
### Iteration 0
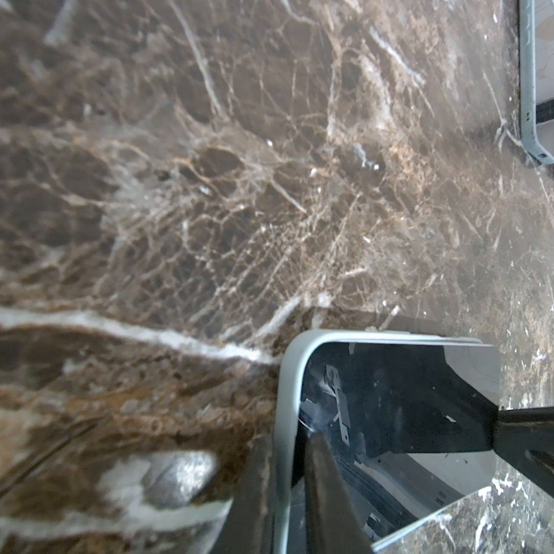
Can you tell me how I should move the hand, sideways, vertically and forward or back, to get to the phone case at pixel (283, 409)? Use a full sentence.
My fingers reach the phone case at pixel (283, 409) once I move 1 mm to the left, 10 mm up and 7 mm forward.

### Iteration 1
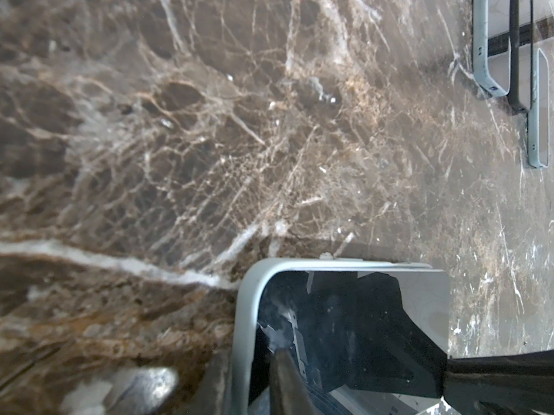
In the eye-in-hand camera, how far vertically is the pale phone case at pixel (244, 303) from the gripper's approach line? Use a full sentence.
In the end effector frame, the vertical misalignment between the approach axis and the pale phone case at pixel (244, 303) is 16 mm up.
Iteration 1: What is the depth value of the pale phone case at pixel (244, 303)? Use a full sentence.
Looking through the camera, the pale phone case at pixel (244, 303) is about 97 mm away.
